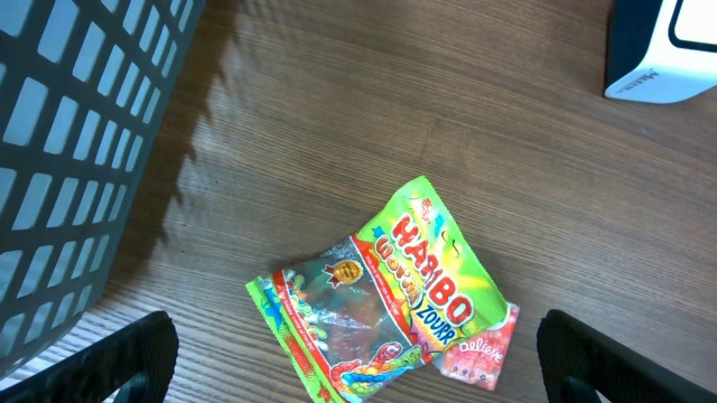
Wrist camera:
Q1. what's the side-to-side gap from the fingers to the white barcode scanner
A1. 25.8 centimetres to the right.

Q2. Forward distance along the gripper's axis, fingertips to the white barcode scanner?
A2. Around 25.5 centimetres.

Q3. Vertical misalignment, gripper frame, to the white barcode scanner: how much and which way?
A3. 3.7 centimetres up.

